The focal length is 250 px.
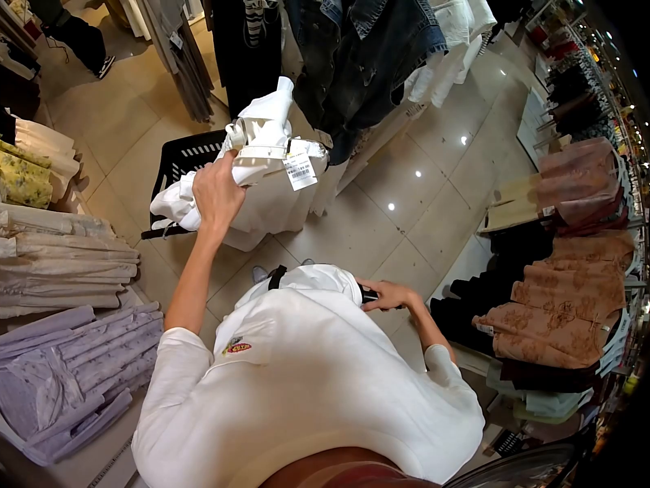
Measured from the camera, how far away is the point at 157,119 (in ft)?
4.21

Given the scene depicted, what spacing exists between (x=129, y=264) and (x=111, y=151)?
3.009 feet

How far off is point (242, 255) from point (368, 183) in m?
0.87

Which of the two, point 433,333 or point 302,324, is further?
point 433,333

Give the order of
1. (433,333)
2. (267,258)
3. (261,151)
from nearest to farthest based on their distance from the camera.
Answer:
1. (261,151)
2. (433,333)
3. (267,258)

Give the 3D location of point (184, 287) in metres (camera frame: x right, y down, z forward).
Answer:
(-0.221, 0.073, 0.348)

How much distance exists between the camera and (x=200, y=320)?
0.37 meters

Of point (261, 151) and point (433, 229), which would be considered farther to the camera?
point (433, 229)

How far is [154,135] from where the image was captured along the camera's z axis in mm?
1282

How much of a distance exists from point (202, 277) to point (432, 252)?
1.53 metres

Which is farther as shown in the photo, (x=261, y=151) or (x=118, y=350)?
(x=118, y=350)

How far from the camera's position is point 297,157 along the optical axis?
42.1 cm

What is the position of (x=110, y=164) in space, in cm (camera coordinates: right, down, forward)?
(-147.7, -54.9, 119.5)

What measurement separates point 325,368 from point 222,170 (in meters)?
0.31

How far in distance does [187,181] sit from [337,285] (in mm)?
373

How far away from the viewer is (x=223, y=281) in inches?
51.46

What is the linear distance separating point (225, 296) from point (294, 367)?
3.955 feet

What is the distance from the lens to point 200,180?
35.1cm

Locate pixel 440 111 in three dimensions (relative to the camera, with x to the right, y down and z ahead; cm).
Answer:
(92.9, -97.9, 157.0)

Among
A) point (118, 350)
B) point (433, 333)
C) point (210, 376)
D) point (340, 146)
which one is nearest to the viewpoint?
point (210, 376)

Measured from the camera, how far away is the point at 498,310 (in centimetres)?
86.6

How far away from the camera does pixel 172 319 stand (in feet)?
1.13

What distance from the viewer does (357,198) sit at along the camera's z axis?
4.949ft
